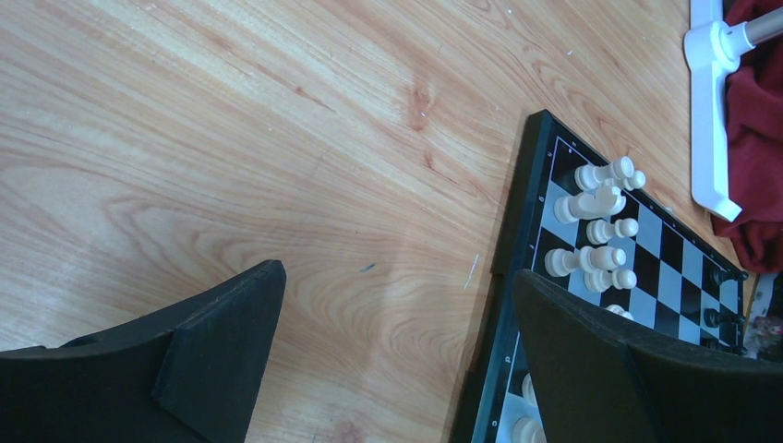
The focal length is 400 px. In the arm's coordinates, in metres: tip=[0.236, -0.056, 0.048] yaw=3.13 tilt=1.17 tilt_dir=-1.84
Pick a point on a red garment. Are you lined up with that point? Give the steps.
Red garment: pixel (754, 92)
Where the gripper would land, going straight down: (350, 282)
Gap right in the picture ≈ 0.378 m
Gap up in the picture ≈ 0.193 m
Picture right, in the arm's axes = (cos(yaw), sin(yaw)) = (cos(3.13), sin(3.13)) = (-1.000, 0.012)
Picture up, in the arm's axes = (-sin(yaw), cos(yaw)) = (-0.012, -1.000)
Move = gap right × picture right + gap up × picture up = 0.378 × (-1.000, 0.012) + 0.193 × (-0.012, -1.000) = (-0.380, -0.188) m
Target = tip + move = (0.236, -0.056) + (-0.380, -0.188) = (-0.144, -0.244) m
Distance to move = √((-0.380)² + (-0.188)²) = 0.424 m
Lined up (within 0.02 m)? 0.424 ≥ 0.02, so no
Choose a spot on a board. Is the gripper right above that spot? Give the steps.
Board: pixel (672, 260)
Where the gripper would land, going straight down: (350, 282)
Gap right in the picture ≈ 0.261 m
Gap up in the picture ≈ 0.030 m
Picture right, in the arm's axes = (cos(yaw), sin(yaw)) = (cos(3.13), sin(3.13)) = (-1.000, 0.012)
Picture up, in the arm's axes = (-sin(yaw), cos(yaw)) = (-0.012, -1.000)
Move = gap right × picture right + gap up × picture up = 0.261 × (-1.000, 0.012) + 0.030 × (-0.012, -1.000) = (-0.261, -0.027) m
Target = tip + move = (0.236, -0.056) + (-0.261, -0.027) = (-0.025, -0.083) m
Distance to move = √((-0.261)² + (-0.027)²) = 0.262 m
Lined up (within 0.02 m)? 0.262 ≥ 0.02, so no
